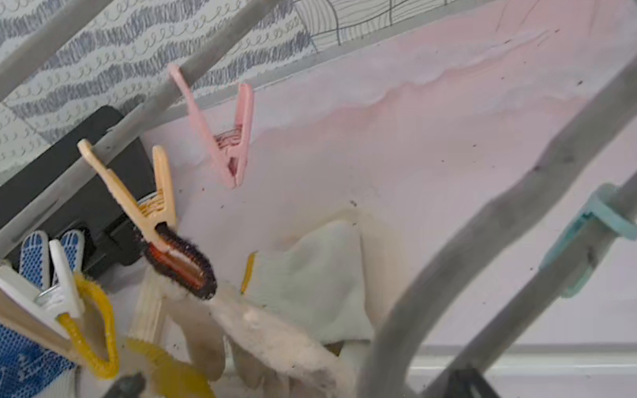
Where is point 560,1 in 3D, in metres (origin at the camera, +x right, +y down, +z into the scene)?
(0.251, -0.193, 0.540)

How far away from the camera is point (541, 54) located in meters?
0.519

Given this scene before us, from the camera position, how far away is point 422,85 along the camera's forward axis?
1.820 ft

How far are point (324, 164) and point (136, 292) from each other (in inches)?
8.96

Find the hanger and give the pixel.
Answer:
(488,234)

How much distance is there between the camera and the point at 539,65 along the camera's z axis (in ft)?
1.685

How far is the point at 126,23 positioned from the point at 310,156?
267mm

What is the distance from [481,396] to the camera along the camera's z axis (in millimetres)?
92

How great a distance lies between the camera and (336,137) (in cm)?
56.4

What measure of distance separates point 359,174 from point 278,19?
0.703 feet

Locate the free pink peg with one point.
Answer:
(228,139)

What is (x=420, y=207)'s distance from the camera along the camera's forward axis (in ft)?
1.613

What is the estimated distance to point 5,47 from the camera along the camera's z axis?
60.8 centimetres

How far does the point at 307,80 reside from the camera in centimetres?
62.1

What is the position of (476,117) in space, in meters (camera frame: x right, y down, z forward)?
(0.150, -0.076, 0.513)
